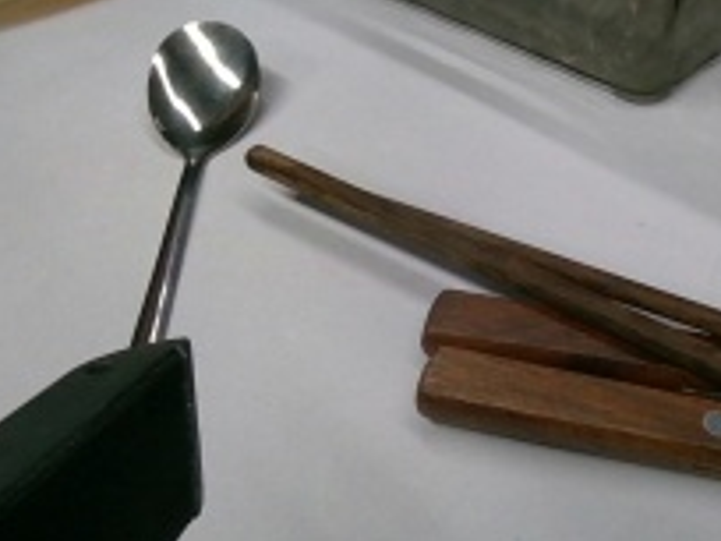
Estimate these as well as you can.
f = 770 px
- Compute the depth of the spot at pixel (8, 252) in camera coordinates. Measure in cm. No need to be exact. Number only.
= 23
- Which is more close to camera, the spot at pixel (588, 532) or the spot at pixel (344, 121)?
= spot at pixel (588, 532)
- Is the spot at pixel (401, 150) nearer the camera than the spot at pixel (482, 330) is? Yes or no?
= no
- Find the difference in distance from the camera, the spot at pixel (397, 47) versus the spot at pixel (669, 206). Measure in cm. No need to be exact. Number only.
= 8
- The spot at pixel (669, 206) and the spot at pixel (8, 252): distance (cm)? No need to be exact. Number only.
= 18
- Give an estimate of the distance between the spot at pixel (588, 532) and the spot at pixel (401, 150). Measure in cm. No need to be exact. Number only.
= 13
